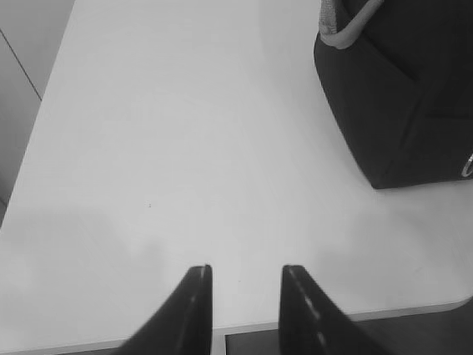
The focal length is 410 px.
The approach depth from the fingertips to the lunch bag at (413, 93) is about 214mm.
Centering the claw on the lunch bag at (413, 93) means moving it 127mm to the right and 27mm up.
